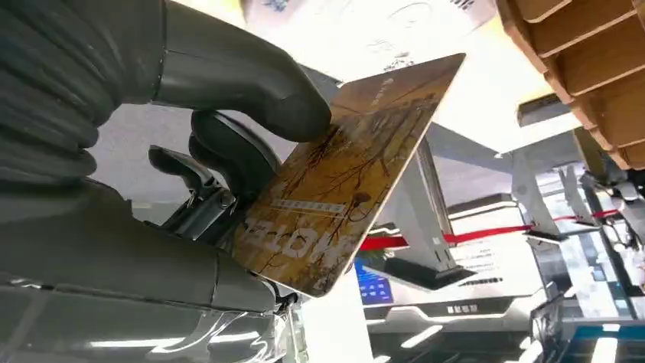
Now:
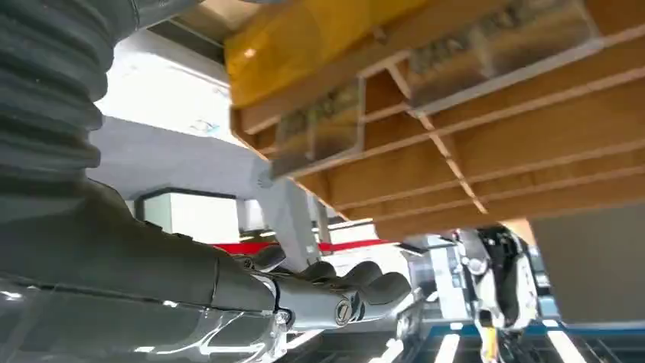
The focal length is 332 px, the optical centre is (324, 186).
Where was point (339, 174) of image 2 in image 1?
[616, 93]
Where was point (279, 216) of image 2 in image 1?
[399, 206]
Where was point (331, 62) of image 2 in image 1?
out of view
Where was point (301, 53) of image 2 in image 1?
out of view
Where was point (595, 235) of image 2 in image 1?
out of view
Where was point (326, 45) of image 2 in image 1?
out of view
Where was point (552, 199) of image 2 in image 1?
out of view
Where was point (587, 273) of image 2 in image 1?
out of view
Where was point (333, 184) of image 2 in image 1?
[608, 110]
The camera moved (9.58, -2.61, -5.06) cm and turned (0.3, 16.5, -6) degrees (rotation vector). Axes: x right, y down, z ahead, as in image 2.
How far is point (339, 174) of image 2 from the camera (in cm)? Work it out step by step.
Match in image 1: (616, 93)
Lens distortion: small
Without the rotation = (616, 93) rotated by (-0.3, -16.5, 6) degrees = (484, 132)
Parallax in x = 484 - 339 = 145 px
Pixels from centre = 484 - 324 = 160 px
Depth = (focal length * move right - pixels from centre * move ahead) / parallax = (332 * 9.58 - 160 * (-5.06)) / 145 = (3180.56 - (-809.6)) / 145 = 3990.16 / 145 = 27.5 cm
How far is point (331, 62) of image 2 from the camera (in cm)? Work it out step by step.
Match in image 1: out of view, so can't triangulate
Estimated depth ~ 16.4 cm
